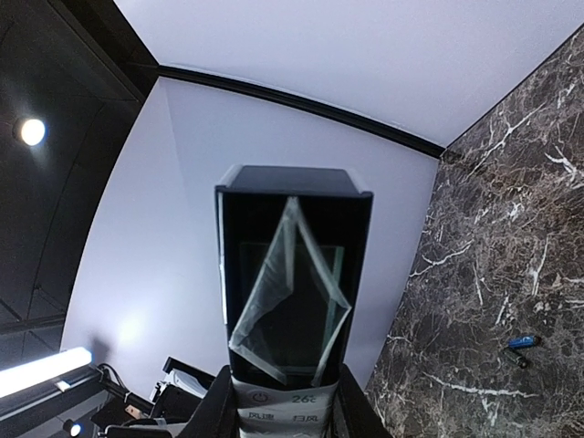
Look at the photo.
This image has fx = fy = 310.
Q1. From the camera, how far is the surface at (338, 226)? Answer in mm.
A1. 62 mm

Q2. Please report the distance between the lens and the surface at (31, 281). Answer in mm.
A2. 2493 mm

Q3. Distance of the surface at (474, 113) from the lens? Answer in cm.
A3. 59.5 cm

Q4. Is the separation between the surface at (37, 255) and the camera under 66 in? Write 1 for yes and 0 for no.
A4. 0

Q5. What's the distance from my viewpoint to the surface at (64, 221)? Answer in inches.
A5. 112.7 in

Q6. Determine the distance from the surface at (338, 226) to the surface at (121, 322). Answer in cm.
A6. 95.3 cm

